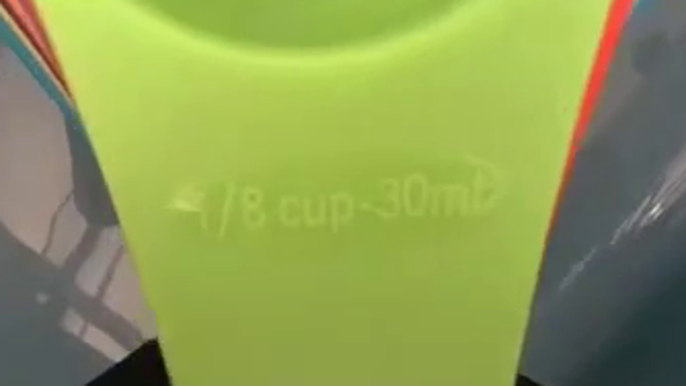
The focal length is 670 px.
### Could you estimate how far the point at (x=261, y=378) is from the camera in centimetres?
Roughly 6.7 centimeters

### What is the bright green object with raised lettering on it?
A measuring cup

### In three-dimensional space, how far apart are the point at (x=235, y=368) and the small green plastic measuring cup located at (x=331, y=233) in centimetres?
Roughly 1.9 centimeters

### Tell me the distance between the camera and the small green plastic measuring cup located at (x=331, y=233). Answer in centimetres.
Roughly 5.8 centimeters

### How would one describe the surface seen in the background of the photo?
Grey, shiny and blurred

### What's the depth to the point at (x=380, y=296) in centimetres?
Roughly 6.2 centimeters

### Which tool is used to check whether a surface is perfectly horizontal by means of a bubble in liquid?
A spirit level

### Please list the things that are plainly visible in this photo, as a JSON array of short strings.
["green measuring cup", "reddish edges behind the green item", "grey glossy background"]

